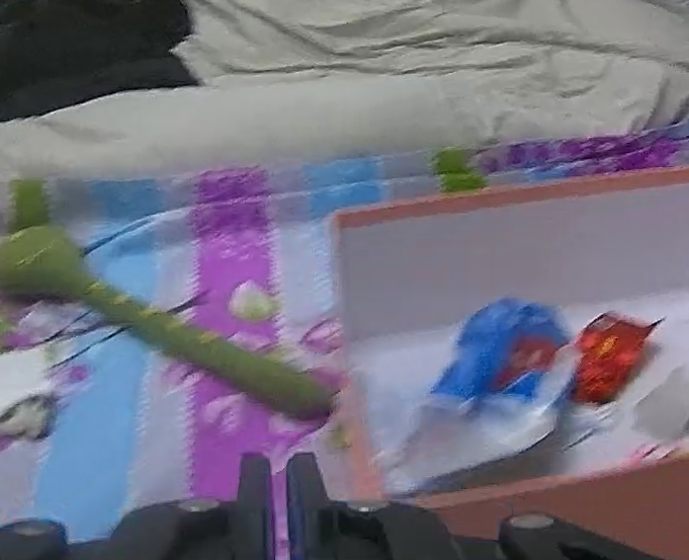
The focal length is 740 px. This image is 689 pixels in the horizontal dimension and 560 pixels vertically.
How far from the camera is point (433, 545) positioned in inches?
3.39

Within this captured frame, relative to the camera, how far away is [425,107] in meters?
0.844

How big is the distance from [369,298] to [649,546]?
0.325m

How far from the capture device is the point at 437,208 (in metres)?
0.574

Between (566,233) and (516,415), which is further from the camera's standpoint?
(566,233)

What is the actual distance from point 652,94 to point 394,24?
426mm

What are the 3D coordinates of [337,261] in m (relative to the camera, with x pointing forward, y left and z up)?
(0.526, 0.005, 0.013)

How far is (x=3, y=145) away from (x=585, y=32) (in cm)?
87.2

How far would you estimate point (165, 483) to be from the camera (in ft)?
1.617

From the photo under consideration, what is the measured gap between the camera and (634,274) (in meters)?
0.612

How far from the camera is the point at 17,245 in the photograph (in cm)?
74.6

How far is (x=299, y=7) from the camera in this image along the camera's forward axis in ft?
3.878

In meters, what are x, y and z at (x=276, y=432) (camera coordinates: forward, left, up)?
(0.534, 0.048, -0.110)

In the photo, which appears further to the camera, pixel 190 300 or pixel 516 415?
pixel 190 300

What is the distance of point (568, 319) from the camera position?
2.008 feet

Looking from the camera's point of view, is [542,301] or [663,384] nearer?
[663,384]

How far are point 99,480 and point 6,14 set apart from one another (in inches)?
41.04

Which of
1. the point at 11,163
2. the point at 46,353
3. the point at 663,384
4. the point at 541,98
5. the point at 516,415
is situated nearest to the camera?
the point at 516,415

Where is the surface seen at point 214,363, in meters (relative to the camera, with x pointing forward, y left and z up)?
(0.586, 0.102, -0.066)

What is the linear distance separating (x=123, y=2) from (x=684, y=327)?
40.30 inches

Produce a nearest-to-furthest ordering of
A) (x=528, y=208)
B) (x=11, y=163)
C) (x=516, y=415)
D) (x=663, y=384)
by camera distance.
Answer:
(x=516, y=415) < (x=663, y=384) < (x=528, y=208) < (x=11, y=163)

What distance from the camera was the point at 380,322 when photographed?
617mm

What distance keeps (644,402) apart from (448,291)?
0.187 metres
